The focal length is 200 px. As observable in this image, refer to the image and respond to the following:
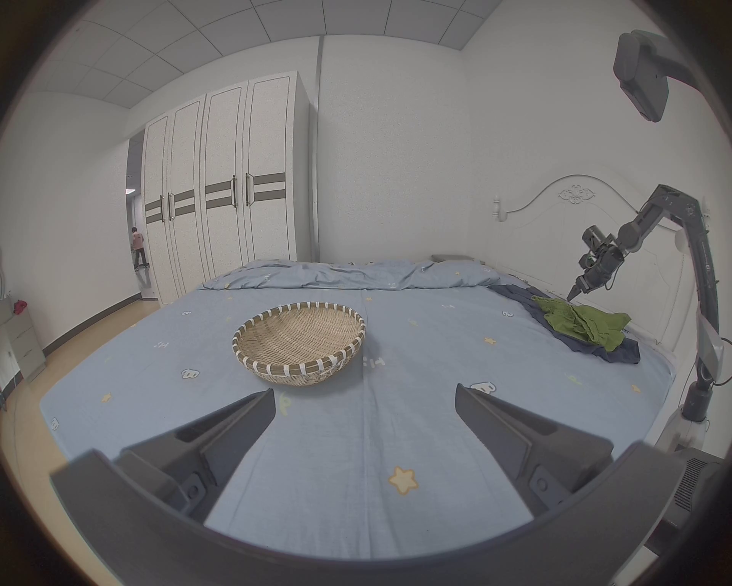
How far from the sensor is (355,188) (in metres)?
1.713

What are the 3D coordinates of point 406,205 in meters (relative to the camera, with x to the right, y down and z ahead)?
(0.394, -0.849, 1.787)

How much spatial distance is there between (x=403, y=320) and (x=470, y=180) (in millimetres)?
1899

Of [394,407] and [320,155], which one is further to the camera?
[320,155]

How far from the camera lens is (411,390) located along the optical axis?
33.6 cm

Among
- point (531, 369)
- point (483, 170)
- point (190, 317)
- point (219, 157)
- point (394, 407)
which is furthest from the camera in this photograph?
point (483, 170)

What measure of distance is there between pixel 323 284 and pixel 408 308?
419 mm

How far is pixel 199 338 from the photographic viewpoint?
46.3cm

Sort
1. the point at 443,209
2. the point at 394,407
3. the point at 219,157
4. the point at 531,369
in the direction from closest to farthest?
the point at 394,407, the point at 531,369, the point at 219,157, the point at 443,209

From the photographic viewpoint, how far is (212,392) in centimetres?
29.4

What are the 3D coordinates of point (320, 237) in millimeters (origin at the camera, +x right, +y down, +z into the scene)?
(-435, -543, 1844)

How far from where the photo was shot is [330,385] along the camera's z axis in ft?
1.125

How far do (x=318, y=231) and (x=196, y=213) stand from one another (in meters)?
1.084

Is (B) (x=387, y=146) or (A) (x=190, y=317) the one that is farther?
(B) (x=387, y=146)

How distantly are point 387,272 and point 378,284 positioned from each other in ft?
0.344

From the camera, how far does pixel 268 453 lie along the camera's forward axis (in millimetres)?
207

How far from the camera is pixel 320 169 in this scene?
1.628 meters

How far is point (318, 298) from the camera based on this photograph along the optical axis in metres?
0.781

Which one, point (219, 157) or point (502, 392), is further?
point (219, 157)

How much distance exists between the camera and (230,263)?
1358 millimetres

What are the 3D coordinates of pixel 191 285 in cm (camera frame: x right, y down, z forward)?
(-153.5, -6.5, 138.5)

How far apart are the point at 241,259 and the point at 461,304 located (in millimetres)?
1500

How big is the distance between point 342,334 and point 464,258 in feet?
5.655
